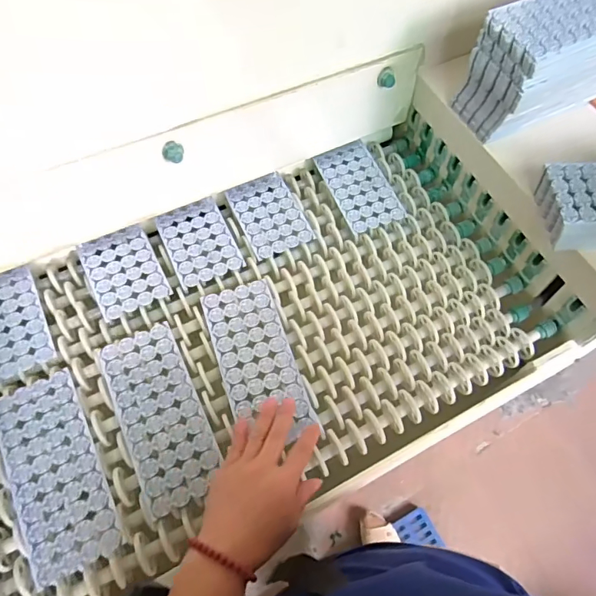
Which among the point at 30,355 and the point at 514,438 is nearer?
the point at 30,355

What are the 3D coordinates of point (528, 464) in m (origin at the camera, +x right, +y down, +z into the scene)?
(0.727, 0.525, 1.411)

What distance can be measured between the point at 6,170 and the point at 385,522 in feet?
3.827

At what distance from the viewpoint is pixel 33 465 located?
0.500m

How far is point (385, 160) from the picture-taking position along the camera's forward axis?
70.1 cm

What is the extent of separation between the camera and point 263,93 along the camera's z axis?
0.585 metres

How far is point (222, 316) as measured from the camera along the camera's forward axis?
57.3 centimetres

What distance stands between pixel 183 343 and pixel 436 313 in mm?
318

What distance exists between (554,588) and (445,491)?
1.299ft

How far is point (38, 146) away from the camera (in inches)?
21.13

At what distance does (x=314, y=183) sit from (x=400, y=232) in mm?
148

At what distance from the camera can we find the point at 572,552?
51.39 inches

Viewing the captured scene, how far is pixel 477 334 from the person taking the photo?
58.2cm

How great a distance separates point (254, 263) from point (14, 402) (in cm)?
30.8

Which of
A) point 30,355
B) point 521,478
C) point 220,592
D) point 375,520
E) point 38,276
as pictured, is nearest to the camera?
point 220,592

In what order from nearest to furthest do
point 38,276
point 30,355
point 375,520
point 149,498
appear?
point 149,498, point 30,355, point 38,276, point 375,520

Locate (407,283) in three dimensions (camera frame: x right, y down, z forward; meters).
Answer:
(0.147, -0.020, 0.614)

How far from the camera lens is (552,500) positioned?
1.377 m

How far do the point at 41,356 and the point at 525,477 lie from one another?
139.9 centimetres

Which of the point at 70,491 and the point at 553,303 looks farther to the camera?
the point at 553,303

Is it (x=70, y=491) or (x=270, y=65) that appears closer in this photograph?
(x=70, y=491)

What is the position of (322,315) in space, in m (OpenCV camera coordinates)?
(0.033, 0.022, 0.599)

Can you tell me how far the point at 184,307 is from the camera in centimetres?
59.3
